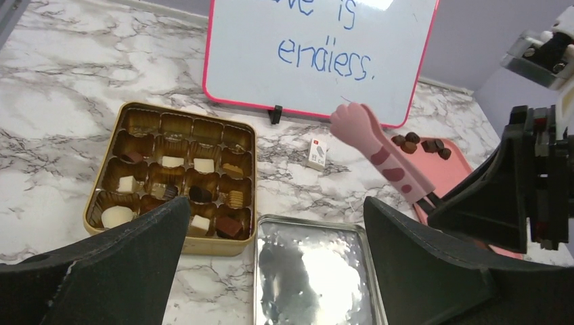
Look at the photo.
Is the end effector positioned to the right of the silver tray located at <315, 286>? Nope
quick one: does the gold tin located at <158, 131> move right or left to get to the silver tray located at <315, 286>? Right
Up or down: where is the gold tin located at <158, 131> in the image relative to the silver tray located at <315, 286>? Up
